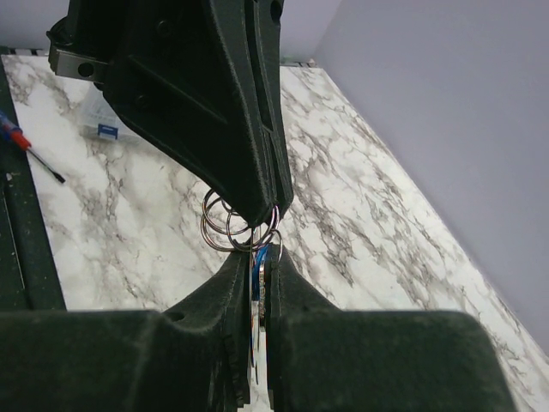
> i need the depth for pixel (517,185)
0.624 metres or so.
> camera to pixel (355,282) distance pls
Roughly 0.546 metres.
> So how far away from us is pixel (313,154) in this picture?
Somewhere near 0.690 metres.
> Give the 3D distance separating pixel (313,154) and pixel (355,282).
Close to 0.277 metres.
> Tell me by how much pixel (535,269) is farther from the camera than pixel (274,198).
Estimated 0.504 metres.
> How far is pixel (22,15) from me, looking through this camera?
Looks like 0.545 metres.
